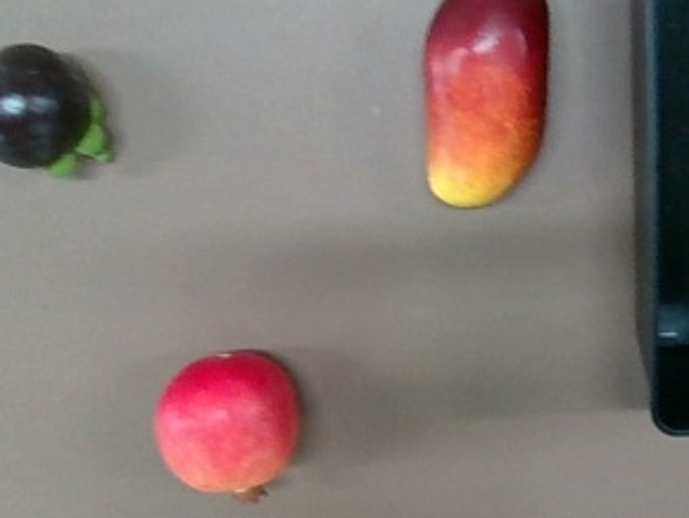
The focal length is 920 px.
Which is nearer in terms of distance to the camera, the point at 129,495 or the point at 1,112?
the point at 1,112

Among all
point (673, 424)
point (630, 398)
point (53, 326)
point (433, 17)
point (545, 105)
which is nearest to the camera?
point (673, 424)

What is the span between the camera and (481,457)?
21.84 inches

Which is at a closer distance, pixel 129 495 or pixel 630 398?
pixel 630 398

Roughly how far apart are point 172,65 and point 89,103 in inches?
1.89

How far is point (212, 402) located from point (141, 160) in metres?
0.142

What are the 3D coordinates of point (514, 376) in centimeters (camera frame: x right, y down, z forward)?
(10.1, 7.0, 53.9)

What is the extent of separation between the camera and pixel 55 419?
1.919 ft

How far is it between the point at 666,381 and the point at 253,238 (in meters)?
0.244

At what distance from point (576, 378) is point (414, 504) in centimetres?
13.0

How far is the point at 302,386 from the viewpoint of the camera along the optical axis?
21.95 inches

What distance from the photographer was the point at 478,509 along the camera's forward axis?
0.564m

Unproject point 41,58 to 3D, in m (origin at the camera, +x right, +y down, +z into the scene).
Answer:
(-0.150, -0.100, 0.490)

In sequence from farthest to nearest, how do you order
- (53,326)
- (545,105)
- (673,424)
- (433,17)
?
1. (53,326)
2. (433,17)
3. (545,105)
4. (673,424)

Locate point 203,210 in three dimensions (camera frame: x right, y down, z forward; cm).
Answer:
(-7.8, -2.7, 53.6)

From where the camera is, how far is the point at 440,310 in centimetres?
53.3

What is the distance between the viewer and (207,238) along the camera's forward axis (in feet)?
1.773

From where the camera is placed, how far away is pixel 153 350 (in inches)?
22.20

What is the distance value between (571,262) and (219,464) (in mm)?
224

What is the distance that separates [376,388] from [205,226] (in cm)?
13.7

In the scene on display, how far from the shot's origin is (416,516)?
57.1 centimetres

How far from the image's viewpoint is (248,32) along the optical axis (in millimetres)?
506

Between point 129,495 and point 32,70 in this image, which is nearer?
point 32,70
